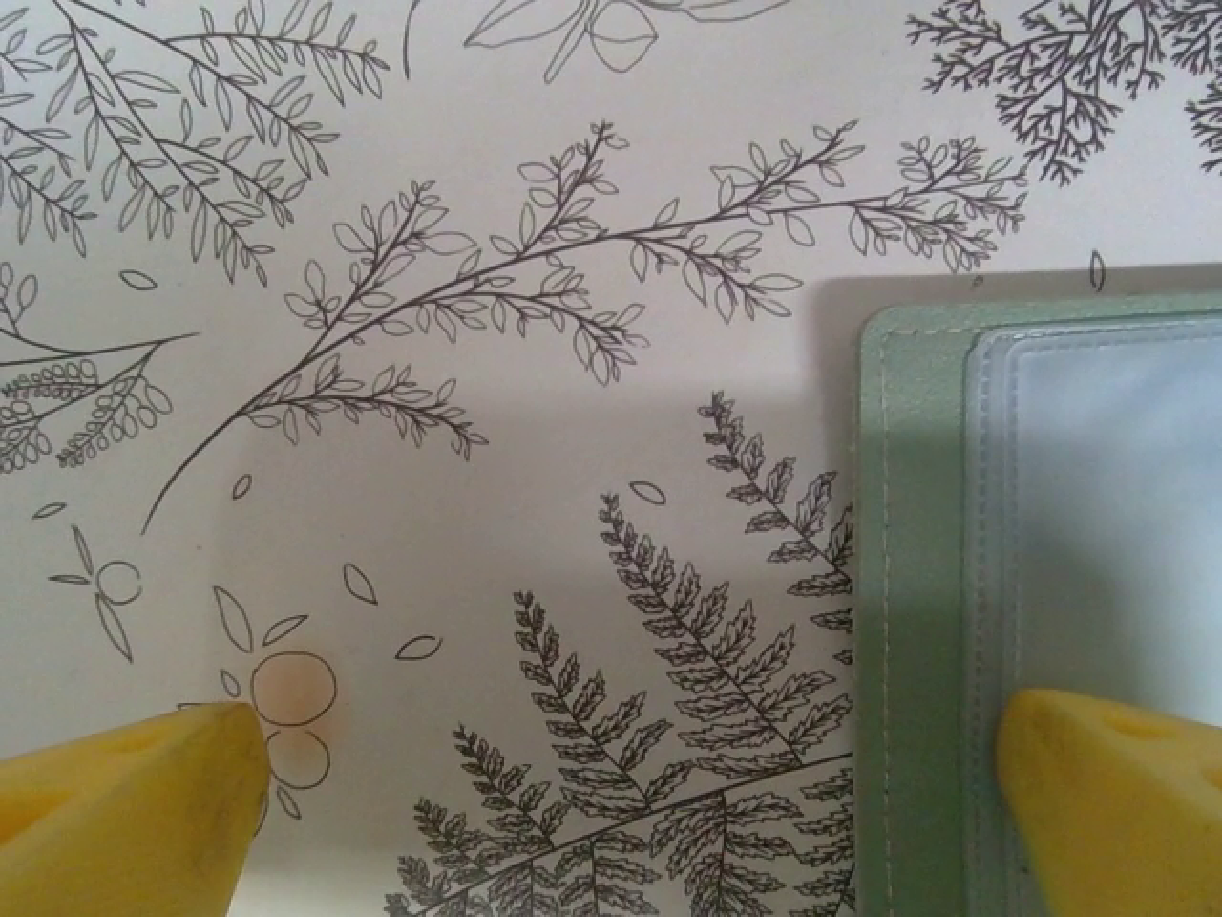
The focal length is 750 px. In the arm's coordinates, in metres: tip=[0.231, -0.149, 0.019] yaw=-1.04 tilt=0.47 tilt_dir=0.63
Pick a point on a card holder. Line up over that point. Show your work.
Card holder: pixel (1093, 444)
Going straight down, the gripper lands at: (634, 711)
Gap right in the picture ≈ 0.061 m
Gap up in the picture ≈ 0.035 m
Picture right, in the arm's axes = (cos(yaw), sin(yaw)) = (cos(-1.04), sin(-1.04)) = (0.506, -0.862)
Picture up, in the arm's axes = (-sin(yaw), cos(yaw)) = (0.862, 0.506)
Move = gap right * picture right + gap up * picture up = 0.061 * (0.506, -0.862) + 0.035 * (0.862, 0.506) = (0.061, -0.035) m
Goal = tip + move = (0.231, -0.149) + (0.061, -0.035) = (0.292, -0.184) m
Length of the move = sqrt(0.061^2 + (-0.035)^2) = 0.070 m
Lined up to begin with (within 0.02 m)? 0.070 >= 0.02, so no
